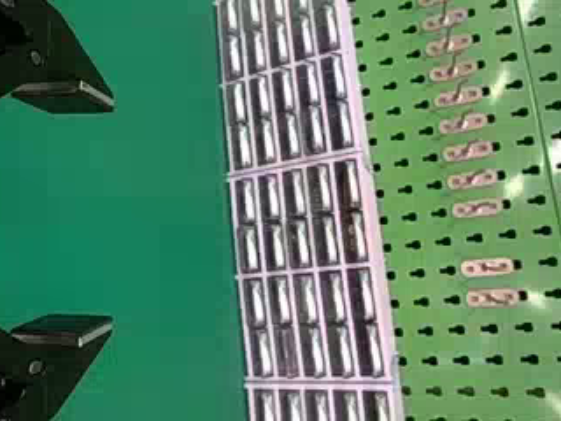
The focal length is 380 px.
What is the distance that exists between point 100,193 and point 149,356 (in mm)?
183

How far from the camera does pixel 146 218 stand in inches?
17.19

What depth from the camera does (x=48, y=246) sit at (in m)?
0.313

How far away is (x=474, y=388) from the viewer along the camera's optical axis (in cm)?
61.6

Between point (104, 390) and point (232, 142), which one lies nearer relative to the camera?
point (104, 390)

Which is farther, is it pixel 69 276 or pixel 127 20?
pixel 127 20

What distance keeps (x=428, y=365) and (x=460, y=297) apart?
130mm

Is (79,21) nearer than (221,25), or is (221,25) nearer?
(79,21)

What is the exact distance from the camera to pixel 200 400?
1.583 ft

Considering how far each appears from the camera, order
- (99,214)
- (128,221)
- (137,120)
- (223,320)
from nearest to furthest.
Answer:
1. (99,214)
2. (128,221)
3. (137,120)
4. (223,320)

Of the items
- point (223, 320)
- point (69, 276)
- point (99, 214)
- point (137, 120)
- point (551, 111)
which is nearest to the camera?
point (69, 276)

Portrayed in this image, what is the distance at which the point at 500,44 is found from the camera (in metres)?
0.652

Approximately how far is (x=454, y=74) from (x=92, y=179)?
2.031 feet

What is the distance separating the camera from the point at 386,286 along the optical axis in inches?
25.85

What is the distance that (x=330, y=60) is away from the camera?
1.963ft

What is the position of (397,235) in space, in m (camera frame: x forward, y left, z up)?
(0.683, -0.210, -0.046)

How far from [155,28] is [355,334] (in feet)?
1.657

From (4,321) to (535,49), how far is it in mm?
807

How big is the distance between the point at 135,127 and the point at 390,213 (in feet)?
1.498

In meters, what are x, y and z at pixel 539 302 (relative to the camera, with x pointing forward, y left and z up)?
(0.596, -0.412, -0.147)

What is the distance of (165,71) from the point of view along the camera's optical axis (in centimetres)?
51.5

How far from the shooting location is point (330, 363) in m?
0.552

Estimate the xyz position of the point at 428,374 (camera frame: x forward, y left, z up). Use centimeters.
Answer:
(64.3, -25.4, -28.2)
